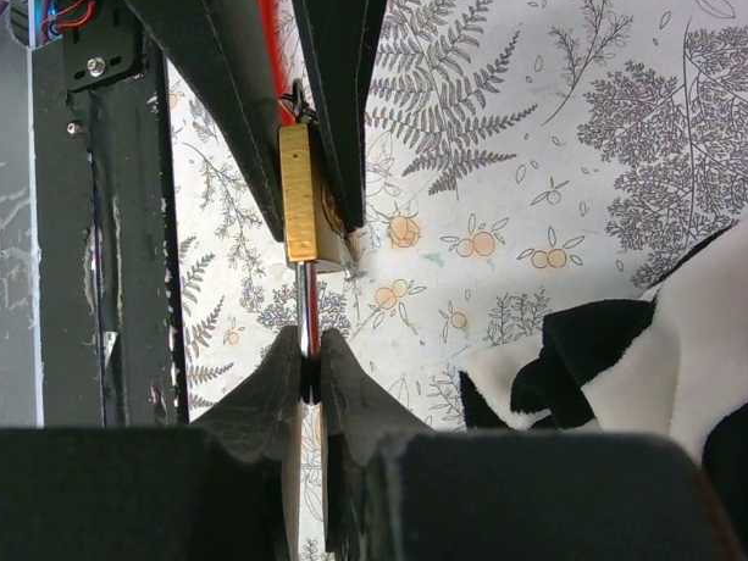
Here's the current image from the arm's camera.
the black-and-white plush cloth located at [690, 365] horizontal side vs hand:
right
the black-and-white plush cloth located at [690, 365] distance along gripper axis:
1.0 centimeters
